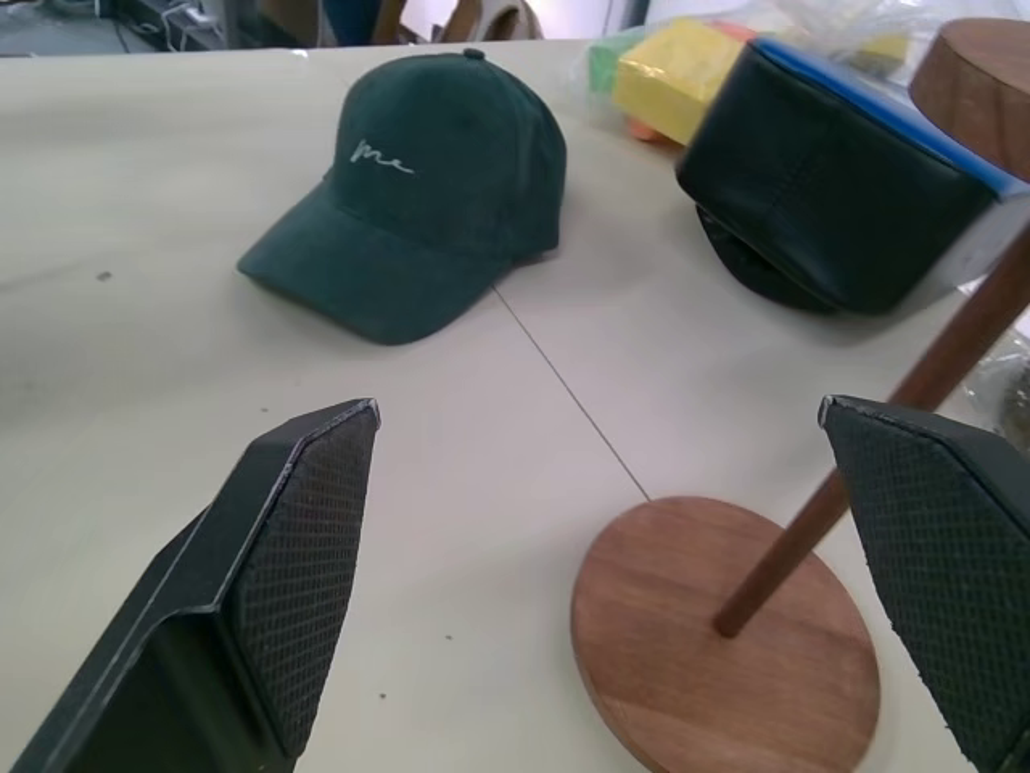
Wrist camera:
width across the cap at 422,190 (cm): 15.3
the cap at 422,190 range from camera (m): 0.416
